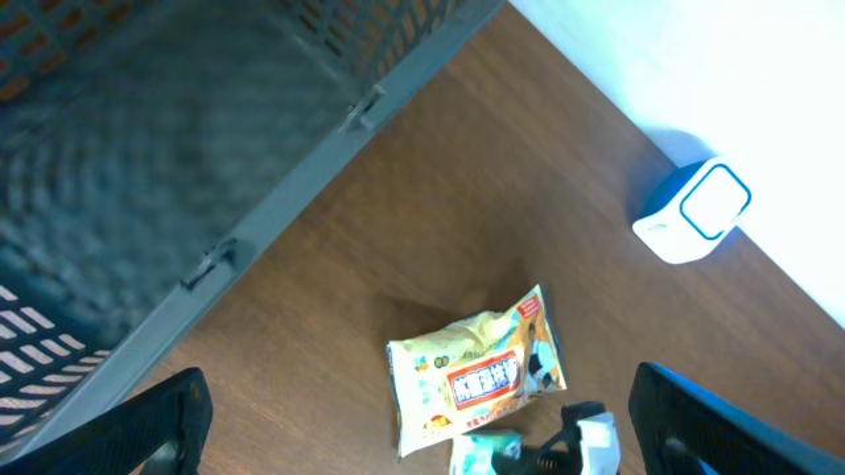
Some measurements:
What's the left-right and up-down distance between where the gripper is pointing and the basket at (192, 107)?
23.4 cm to the left / 0.2 cm up
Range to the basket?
42.8 cm
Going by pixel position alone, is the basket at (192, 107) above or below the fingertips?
above
